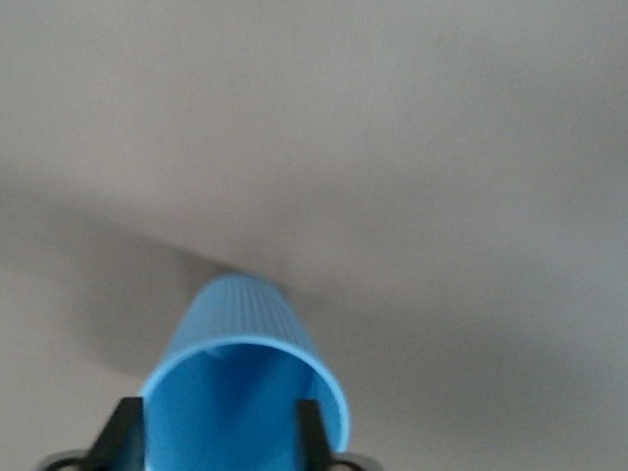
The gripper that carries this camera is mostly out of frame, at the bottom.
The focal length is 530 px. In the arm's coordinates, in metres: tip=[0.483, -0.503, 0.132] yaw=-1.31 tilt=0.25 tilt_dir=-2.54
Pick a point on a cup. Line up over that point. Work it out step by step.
Cup: at (244, 423)
Where the gripper would land: (210, 292)
Error right in the picture ≈ 0.013 m
Error up in the picture ≈ -0.045 m
Picture right, in the arm's axes = (cos(yaw), sin(yaw)) = (cos(-1.31), sin(-1.31)) = (0.258, -0.966)
Picture up, in the arm's axes = (-sin(yaw), cos(yaw)) = (0.966, 0.258)
Move = error right * picture right + error up * picture up = 0.013 * (0.258, -0.966) + (-0.045) * (0.966, 0.258) = (-0.040, -0.024) m
Goal = tip + move = (0.483, -0.503) + (-0.040, -0.024) = (0.443, -0.527) m
Distance to move = sqrt((-0.040)^2 + (-0.024)^2) = 0.047 m
Lined up before the move (within 0.02 m)? 0.047 >= 0.02, so no
